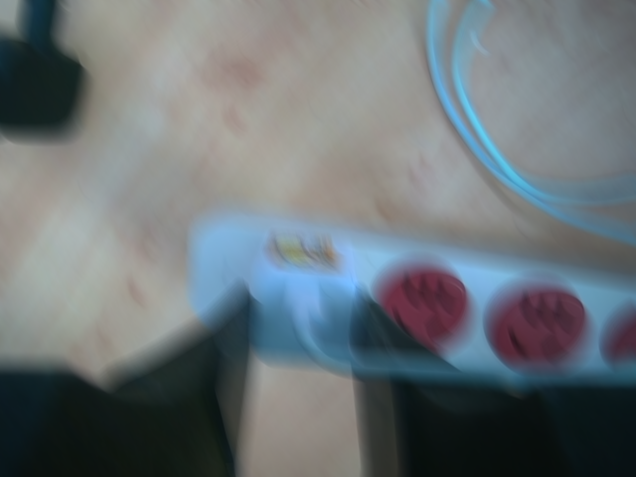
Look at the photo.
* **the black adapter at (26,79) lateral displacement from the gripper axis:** left 0.105 m
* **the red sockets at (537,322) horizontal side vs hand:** right
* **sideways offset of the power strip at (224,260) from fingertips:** left 0.033 m
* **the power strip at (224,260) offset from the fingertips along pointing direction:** 0.021 m
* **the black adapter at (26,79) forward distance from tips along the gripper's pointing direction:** 0.063 m
